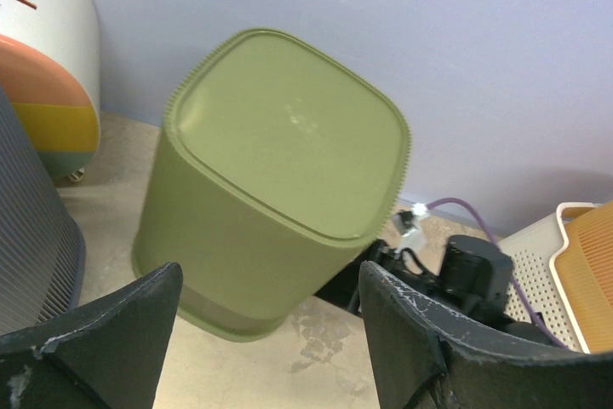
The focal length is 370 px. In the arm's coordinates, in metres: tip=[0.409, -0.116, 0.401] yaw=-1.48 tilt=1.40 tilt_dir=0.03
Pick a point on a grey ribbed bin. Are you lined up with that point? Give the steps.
Grey ribbed bin: pixel (2, 238)
Spot straight below the gripper: (226, 319)
Offset right in the image ≈ -0.151 m
Offset up in the image ≈ 0.058 m
Image right, in the arm's axes = (cos(yaw), sin(yaw)) = (cos(-1.48), sin(-1.48)) = (0.091, -0.996)
Image up, in the arm's axes = (-sin(yaw), cos(yaw)) = (0.996, 0.091)
Move = offset right × image right + offset up × image up = -0.151 × (0.091, -0.996) + 0.058 × (0.996, 0.091) = (0.044, 0.156) m
Goal = tip + move = (0.409, -0.116) + (0.044, 0.156) = (0.453, 0.040) m
Length of the move = √(0.044² + 0.156²) = 0.162 m
Lined up (within 0.02 m)? 0.162 ≥ 0.02, so no
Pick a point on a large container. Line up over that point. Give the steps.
Large container: pixel (281, 157)
Spot straight below the gripper: (226, 319)
Offset right in the image ≈ 0.030 m
Offset up in the image ≈ 0.127 m
Image right, in the arm's axes = (cos(yaw), sin(yaw)) = (cos(-1.48), sin(-1.48)) = (0.091, -0.996)
Image up, in the arm's axes = (-sin(yaw), cos(yaw)) = (0.996, 0.091)
Move = offset right × image right + offset up × image up = 0.030 × (0.091, -0.996) + 0.127 × (0.996, 0.091) = (0.129, -0.018) m
Goal = tip + move = (0.409, -0.116) + (0.129, -0.018) = (0.538, -0.134) m
Length of the move = √(0.129² + (-0.018)²) = 0.130 m
Lined up before the move (within 0.02 m)? 0.130 ≥ 0.02, so no
